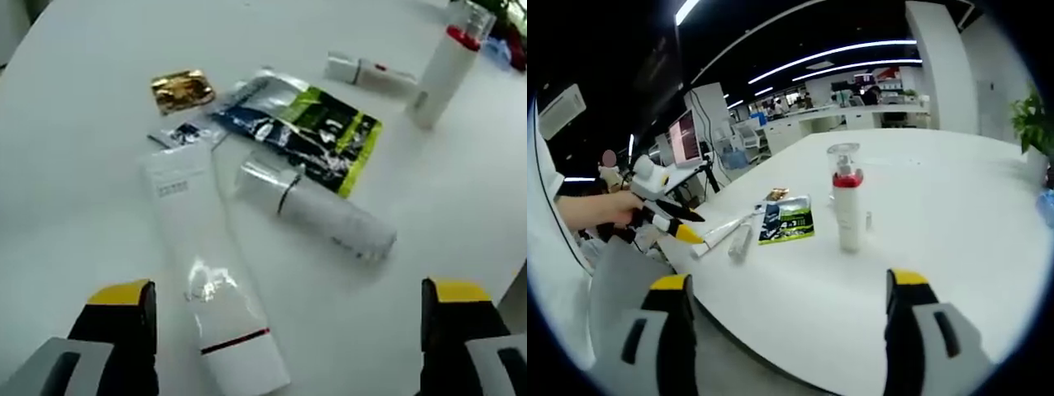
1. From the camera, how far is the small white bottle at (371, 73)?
296 mm
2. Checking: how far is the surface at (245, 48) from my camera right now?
331 mm
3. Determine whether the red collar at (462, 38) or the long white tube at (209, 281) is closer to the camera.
the long white tube
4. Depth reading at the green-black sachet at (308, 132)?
253 mm
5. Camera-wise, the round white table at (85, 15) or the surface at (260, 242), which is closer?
the surface at (260, 242)
